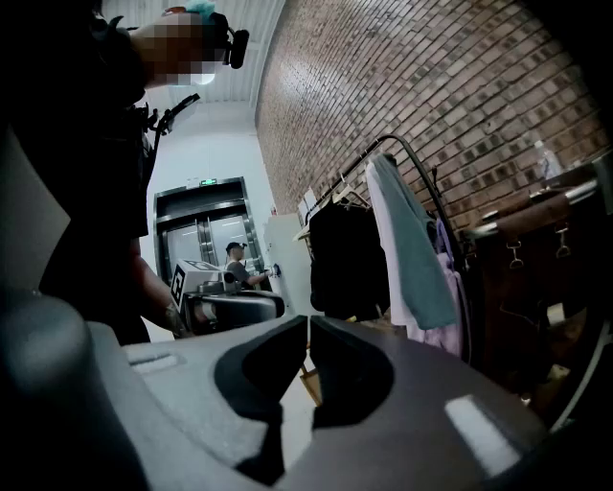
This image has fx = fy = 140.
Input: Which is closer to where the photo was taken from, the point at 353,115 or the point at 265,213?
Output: The point at 353,115
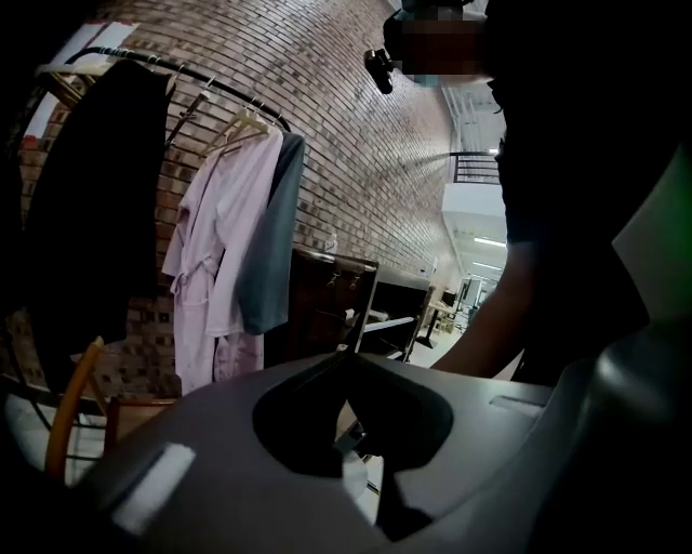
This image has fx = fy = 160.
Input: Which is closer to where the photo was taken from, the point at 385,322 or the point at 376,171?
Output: The point at 385,322
